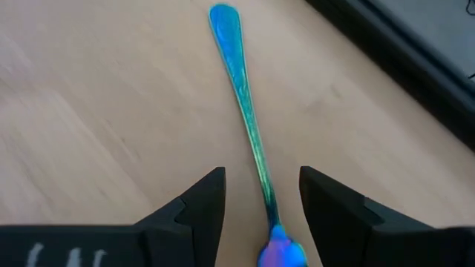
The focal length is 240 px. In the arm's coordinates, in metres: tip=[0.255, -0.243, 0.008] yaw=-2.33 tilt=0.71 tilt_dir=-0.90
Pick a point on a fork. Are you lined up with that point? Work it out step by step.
Fork: pixel (249, 118)
Where the gripper would land if it went straight down: (259, 176)
Offset right in the image ≈ -0.005 m
Offset up in the image ≈ 0.028 m
Image right, in the arm's axes = (cos(yaw), sin(yaw)) = (cos(-2.33), sin(-2.33)) = (-0.688, -0.725)
Image up, in the arm's axes = (-sin(yaw), cos(yaw)) = (0.725, -0.688)
Move = offset right × image right + offset up × image up = -0.005 × (-0.688, -0.725) + 0.028 × (0.725, -0.688) = (0.024, -0.016) m
Goal = tip + move = (0.255, -0.243) + (0.024, -0.016) = (0.279, -0.259) m
Distance to move = √(0.024² + (-0.016)²) = 0.029 m
Lined up (within 0.02 m)? 0.029 ≥ 0.02, so no
